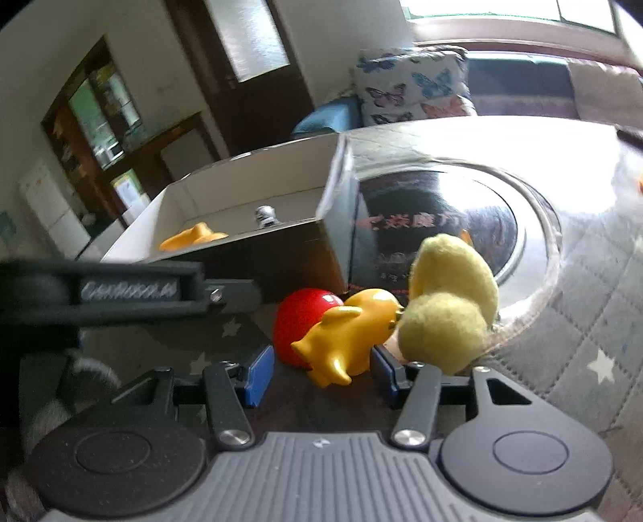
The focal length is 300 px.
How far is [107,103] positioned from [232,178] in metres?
3.40

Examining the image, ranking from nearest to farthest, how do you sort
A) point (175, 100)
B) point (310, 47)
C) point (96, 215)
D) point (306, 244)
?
point (306, 244)
point (310, 47)
point (175, 100)
point (96, 215)

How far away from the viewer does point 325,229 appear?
192mm

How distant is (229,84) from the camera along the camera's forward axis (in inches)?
81.68

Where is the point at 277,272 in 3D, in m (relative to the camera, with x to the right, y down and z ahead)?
(-0.032, -0.004, 0.222)

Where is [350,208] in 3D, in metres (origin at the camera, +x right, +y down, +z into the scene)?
(0.029, -0.067, 0.284)

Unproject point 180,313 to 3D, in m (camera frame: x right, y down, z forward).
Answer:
(-0.050, 0.013, 0.098)

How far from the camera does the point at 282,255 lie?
0.687 ft

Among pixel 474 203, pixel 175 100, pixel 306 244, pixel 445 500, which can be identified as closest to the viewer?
pixel 445 500

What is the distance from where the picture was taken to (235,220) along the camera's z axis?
37.7cm

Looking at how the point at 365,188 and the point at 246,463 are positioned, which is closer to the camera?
the point at 246,463

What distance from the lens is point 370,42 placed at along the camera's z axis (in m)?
1.41

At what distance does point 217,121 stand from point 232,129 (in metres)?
0.15

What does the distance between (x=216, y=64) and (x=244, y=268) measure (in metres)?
2.59

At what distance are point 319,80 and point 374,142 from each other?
5.398 feet

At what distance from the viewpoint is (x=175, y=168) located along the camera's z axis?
2.56 m

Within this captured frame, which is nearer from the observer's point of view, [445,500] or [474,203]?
[445,500]

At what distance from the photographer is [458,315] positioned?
0.421 feet

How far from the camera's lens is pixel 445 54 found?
112.5cm

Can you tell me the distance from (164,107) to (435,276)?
284.4 cm

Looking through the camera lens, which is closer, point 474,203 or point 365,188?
point 474,203

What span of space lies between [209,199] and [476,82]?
1.71 metres

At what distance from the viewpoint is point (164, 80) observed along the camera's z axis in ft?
6.19
